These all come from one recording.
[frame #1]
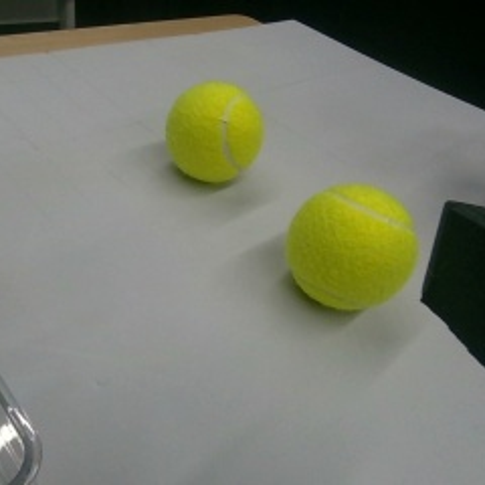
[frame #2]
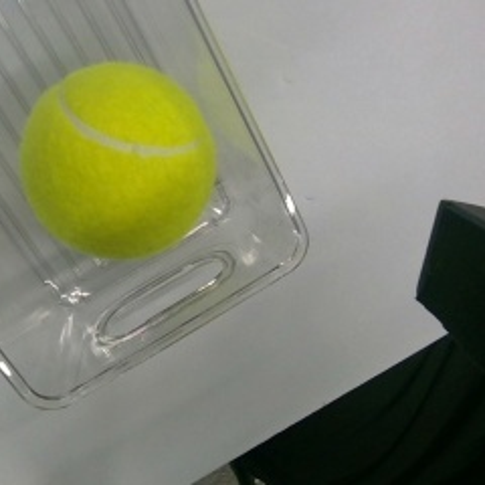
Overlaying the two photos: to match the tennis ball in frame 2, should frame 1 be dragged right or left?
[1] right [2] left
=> 2
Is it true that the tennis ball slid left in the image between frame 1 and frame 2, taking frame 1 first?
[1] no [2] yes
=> 2
